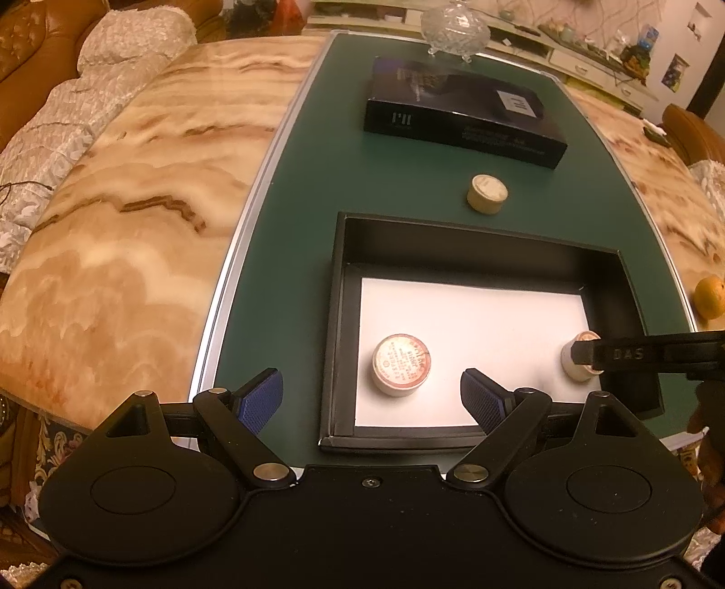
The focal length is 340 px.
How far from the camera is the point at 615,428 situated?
73mm

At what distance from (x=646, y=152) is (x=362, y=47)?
71.3 cm

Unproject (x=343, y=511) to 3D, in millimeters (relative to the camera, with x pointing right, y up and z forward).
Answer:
(-5, -38, 50)

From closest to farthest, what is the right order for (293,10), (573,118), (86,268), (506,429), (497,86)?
(506,429)
(86,268)
(497,86)
(573,118)
(293,10)

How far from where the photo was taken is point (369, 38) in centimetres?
60.7

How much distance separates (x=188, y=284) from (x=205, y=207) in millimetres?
96

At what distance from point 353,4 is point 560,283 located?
196.9 centimetres

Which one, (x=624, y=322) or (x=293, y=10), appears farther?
(x=293, y=10)

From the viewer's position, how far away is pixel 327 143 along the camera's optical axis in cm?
37.4

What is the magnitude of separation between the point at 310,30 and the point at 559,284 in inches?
77.85

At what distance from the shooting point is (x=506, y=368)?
254 mm

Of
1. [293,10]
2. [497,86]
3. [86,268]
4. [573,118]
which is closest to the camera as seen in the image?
[86,268]

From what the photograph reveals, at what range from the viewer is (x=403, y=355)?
22.5cm

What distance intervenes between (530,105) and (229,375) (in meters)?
0.516

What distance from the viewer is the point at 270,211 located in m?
0.312

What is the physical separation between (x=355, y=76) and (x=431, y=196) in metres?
0.308

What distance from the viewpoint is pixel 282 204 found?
0.318 metres

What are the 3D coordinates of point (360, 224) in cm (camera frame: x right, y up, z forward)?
(-0.7, 5.0, 24.8)

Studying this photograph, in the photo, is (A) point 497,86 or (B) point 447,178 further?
(A) point 497,86

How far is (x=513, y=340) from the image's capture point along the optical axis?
0.876 ft

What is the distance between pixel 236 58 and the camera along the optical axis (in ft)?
1.777

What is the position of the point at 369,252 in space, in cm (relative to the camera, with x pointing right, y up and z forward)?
(0.0, 3.2, 27.5)

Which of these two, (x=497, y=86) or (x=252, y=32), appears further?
(x=252, y=32)
